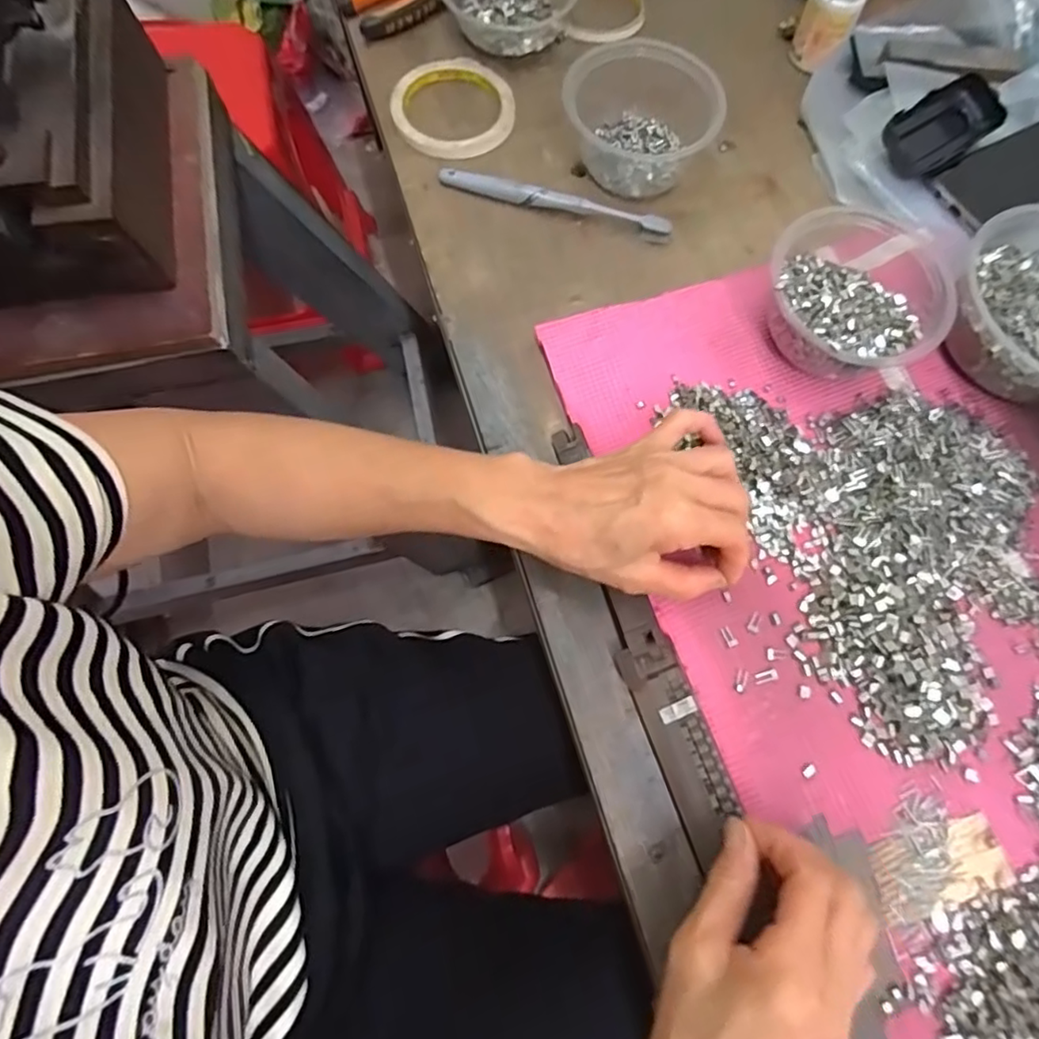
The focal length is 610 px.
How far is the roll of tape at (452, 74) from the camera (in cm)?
49.5
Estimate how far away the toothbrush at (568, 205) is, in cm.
46.6
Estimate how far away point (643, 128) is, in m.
0.437
